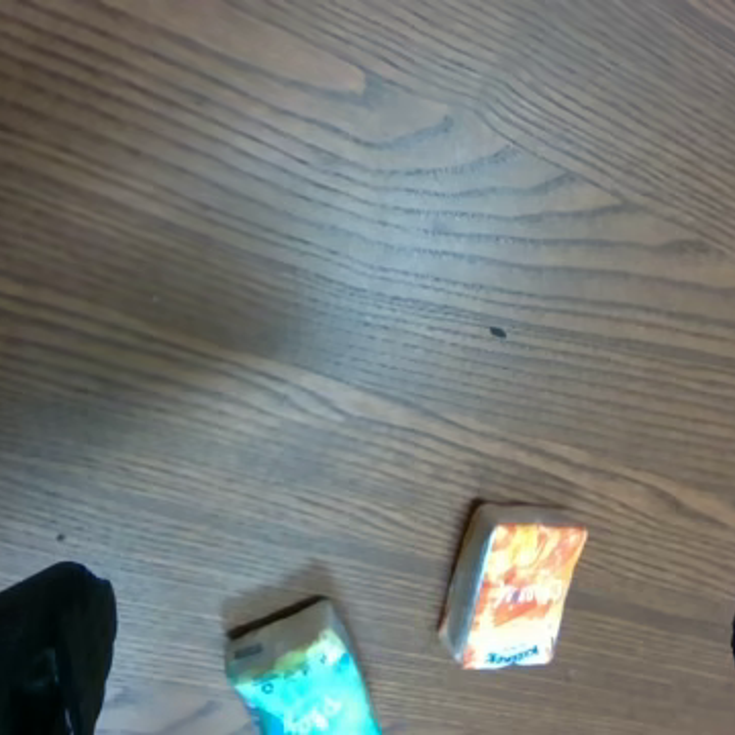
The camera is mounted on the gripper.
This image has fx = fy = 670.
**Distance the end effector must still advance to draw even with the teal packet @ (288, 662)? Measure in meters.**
0.13 meters

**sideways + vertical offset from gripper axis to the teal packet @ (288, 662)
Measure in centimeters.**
Left 5 centimeters; down 16 centimeters

